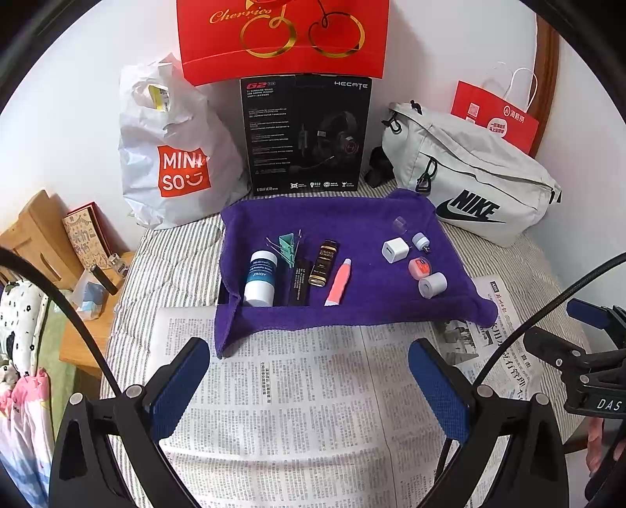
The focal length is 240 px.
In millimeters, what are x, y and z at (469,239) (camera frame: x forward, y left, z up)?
(393, -315, 63)

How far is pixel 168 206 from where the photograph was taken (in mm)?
345

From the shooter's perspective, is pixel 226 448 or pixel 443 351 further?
pixel 443 351

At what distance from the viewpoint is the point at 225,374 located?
246 millimetres

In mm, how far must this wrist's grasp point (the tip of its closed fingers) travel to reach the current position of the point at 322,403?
145

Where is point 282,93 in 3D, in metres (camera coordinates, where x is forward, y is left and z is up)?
(0.298, 0.042, 0.278)

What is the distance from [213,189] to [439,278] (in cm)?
37.1

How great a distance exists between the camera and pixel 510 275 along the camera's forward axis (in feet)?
1.106

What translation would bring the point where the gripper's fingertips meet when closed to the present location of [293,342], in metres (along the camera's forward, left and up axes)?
(0.144, 0.019, -0.049)

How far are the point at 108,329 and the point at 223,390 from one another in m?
0.461

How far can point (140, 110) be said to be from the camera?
192mm

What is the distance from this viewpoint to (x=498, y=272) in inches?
13.42

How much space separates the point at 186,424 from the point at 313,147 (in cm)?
45.4

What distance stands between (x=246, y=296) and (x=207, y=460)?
0.197 metres

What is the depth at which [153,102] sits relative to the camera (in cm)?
19.9

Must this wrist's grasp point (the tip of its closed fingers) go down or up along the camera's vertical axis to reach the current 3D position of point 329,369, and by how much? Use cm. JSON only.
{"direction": "down", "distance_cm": 7.6}

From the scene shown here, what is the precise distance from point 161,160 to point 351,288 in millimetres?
347

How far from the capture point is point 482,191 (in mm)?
327

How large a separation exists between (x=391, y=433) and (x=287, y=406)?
0.382 feet

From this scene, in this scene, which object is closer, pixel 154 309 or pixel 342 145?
pixel 154 309

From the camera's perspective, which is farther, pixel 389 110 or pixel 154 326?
pixel 389 110

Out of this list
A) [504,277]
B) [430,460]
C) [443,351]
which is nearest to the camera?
[430,460]

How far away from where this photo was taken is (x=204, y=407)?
0.218 m

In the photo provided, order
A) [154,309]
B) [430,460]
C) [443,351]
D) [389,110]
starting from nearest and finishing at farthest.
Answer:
[430,460] → [443,351] → [154,309] → [389,110]

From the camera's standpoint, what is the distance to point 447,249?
0.331m

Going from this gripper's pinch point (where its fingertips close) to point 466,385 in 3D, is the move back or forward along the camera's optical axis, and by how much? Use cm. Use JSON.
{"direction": "back", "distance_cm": 6.4}

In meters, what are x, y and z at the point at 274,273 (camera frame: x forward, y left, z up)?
(0.305, 0.044, -0.002)
